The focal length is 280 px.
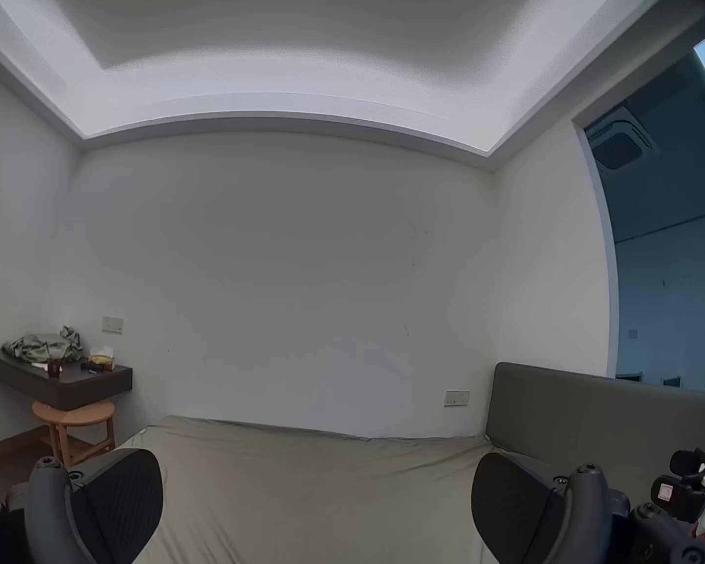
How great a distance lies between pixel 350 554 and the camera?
489mm

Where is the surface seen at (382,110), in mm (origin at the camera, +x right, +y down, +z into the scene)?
(240, -1208, 1750)

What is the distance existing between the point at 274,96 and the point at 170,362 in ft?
6.124

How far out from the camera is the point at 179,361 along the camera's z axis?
131.9 cm

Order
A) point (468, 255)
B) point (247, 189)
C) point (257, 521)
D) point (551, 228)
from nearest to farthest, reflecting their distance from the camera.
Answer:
point (257, 521) → point (551, 228) → point (247, 189) → point (468, 255)

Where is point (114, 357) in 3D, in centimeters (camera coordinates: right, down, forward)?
(-144.6, 41.8, 123.3)

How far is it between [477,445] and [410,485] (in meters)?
0.685

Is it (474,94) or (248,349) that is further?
(474,94)

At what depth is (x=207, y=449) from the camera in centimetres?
95.2

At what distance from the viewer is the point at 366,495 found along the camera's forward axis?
0.813m

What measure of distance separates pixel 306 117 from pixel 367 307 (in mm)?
1222

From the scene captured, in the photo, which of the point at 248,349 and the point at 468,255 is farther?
the point at 468,255

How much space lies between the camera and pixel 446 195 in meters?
1.775

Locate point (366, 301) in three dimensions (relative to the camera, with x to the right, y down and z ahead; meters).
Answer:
(0.081, 0.105, 1.556)

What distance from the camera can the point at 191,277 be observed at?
141.2cm

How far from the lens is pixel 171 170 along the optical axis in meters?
1.493

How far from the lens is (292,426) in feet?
4.491

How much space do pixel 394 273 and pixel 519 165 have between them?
116.3 cm

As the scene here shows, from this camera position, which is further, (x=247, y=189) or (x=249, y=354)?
(x=247, y=189)

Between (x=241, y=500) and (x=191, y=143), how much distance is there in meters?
2.032

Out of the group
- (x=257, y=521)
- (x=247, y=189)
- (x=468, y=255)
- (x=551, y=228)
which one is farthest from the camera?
(x=468, y=255)

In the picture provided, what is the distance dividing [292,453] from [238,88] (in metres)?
2.323

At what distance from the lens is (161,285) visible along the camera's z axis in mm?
1370
